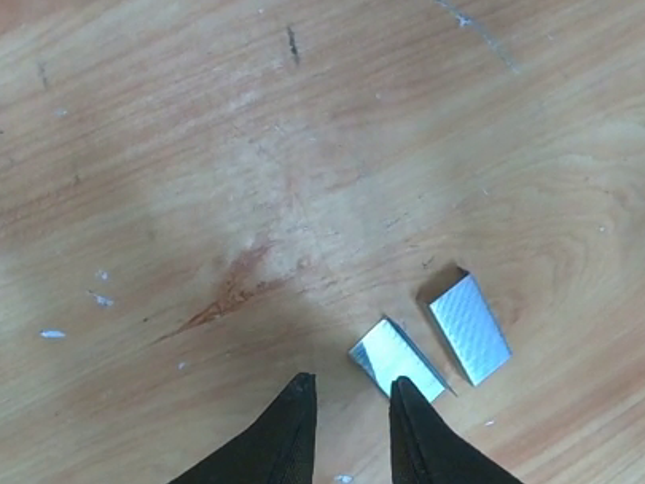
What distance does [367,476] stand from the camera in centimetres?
16.2

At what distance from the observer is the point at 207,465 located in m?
0.092

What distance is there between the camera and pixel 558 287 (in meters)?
0.171

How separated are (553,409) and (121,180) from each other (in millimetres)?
125

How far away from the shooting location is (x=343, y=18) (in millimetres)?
136

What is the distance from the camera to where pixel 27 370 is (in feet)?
0.422

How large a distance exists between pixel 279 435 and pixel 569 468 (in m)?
0.120

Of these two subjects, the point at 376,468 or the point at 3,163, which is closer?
the point at 3,163

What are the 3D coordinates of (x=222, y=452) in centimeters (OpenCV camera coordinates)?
(-1.4, 3.0, 9.7)

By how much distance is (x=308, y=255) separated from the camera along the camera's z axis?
0.472ft

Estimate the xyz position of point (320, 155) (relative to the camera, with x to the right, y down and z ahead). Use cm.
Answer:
(0.0, -1.7, 14.0)

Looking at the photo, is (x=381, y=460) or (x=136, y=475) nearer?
(x=136, y=475)

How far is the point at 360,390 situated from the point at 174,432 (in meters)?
0.043

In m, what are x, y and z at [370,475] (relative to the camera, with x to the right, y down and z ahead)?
(0.012, 0.057, 0.163)

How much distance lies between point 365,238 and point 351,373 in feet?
0.103

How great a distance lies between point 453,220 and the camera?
0.508ft

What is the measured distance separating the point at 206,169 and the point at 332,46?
0.034 meters

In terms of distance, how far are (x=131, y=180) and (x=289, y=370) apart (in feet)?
0.169

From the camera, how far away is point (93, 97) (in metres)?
0.123

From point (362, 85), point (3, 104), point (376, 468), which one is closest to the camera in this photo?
point (3, 104)

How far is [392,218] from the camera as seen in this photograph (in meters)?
0.149

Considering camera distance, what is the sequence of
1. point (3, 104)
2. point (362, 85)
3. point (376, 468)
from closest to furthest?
point (3, 104) < point (362, 85) < point (376, 468)

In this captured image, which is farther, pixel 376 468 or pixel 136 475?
pixel 376 468
